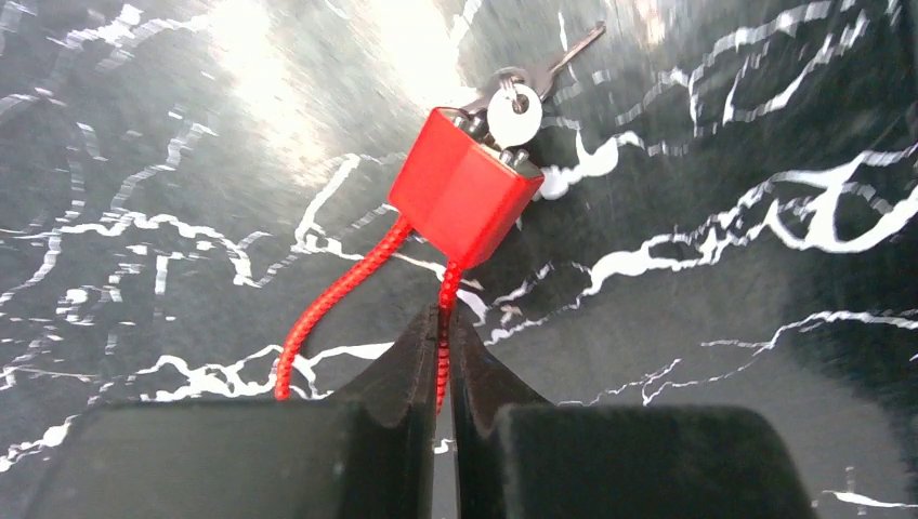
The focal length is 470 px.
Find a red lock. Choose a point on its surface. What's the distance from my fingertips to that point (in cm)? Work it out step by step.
Where the fingertips would meet: pixel (442, 319), depth ≈ 14.9 cm
Red lock: pixel (460, 194), depth ≈ 12.3 cm
Forward = object depth - fingertip depth = 12.3 - 14.9 = -2.6 cm
Right of the fingertips ≈ 0.5 cm
Down from the fingertips ≈ -3.6 cm
Straight-line distance = √(forward² + right² + down²) = √((-2.6)² + 0.5² + (-3.6)²) = 4.5 cm
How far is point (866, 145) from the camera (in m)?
0.122
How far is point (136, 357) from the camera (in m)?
0.196
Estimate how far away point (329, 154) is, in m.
0.150
